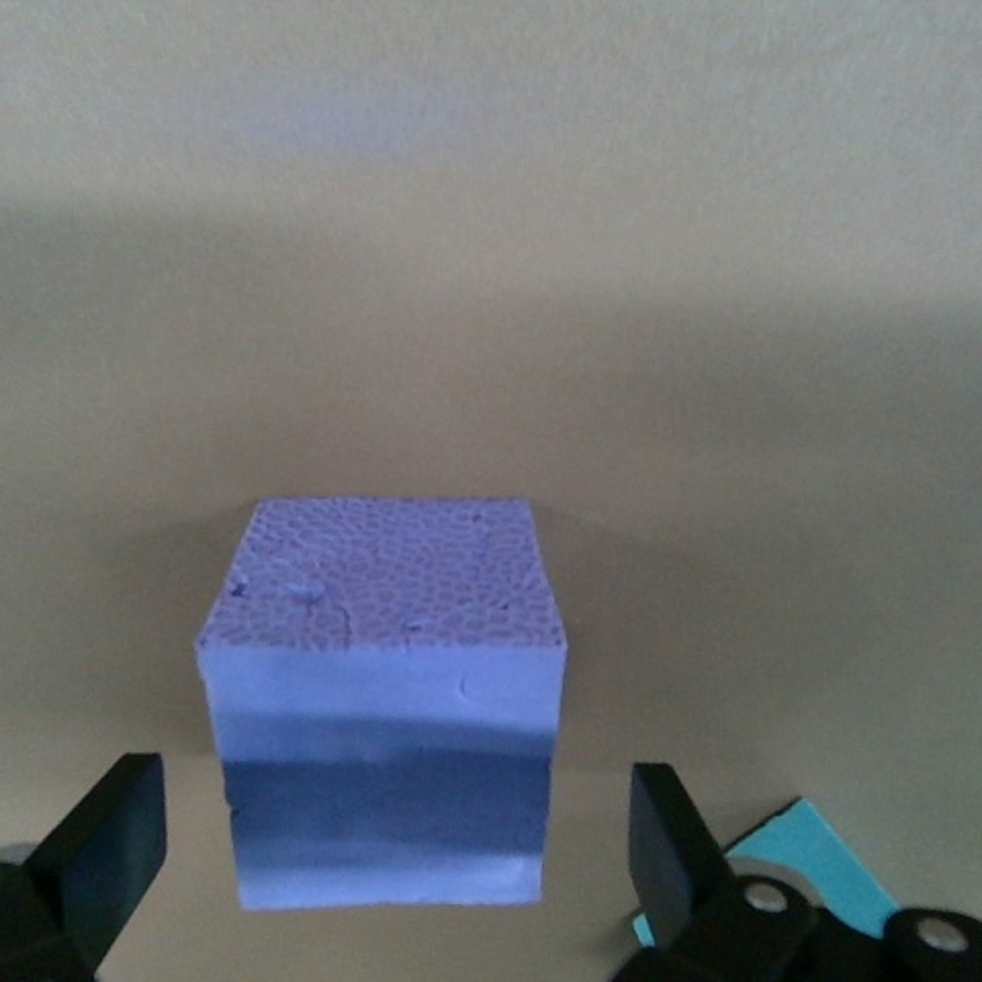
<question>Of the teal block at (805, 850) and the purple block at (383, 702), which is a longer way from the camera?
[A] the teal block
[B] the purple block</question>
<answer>A</answer>
